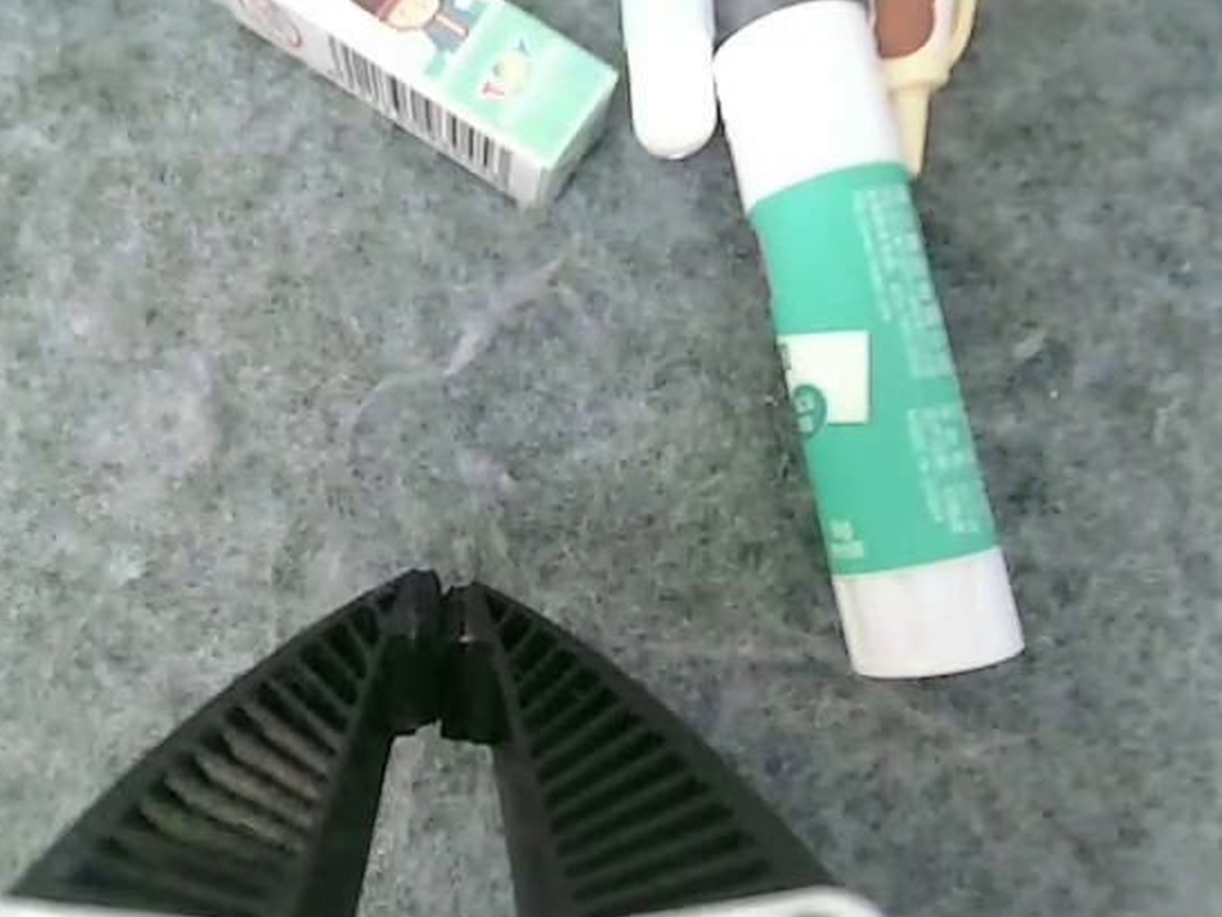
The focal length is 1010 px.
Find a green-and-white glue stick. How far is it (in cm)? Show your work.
Location: (915, 559)
Opposite edges: (779, 12), (943, 673)
Size in the image = √((943 − 779)² + (673 − 12)²) = 681 px
True size ≈ 8.3 cm
Depth = focal length × true size / size in the image = 1010 × 8.3 / 681 = 12.3 cm
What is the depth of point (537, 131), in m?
0.129
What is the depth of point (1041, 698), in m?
0.135
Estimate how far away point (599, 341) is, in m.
0.142
